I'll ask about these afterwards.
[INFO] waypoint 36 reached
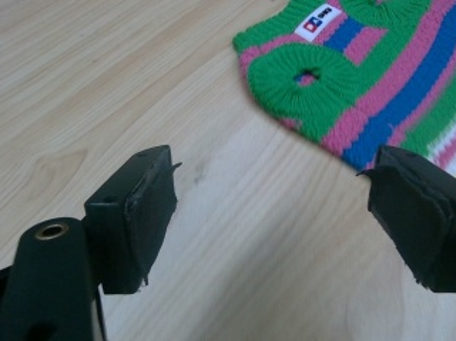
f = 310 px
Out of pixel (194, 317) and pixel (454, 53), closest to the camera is pixel (194, 317).
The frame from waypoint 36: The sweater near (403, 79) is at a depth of 0.181m.
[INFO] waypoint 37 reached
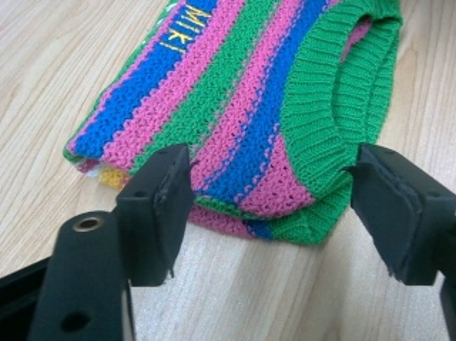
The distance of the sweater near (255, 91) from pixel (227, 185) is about 0.049m.
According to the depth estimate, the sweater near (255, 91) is 0.143m from the camera.
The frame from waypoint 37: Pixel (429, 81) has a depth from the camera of 0.146m.
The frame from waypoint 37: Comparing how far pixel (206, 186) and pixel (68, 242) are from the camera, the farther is pixel (206, 186).
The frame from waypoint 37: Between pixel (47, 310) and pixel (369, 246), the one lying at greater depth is pixel (369, 246).
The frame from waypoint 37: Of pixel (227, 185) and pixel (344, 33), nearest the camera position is pixel (227, 185).
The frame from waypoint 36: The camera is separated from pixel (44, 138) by 0.188m.
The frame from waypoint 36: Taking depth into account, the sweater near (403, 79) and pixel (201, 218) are 0.147m apart.
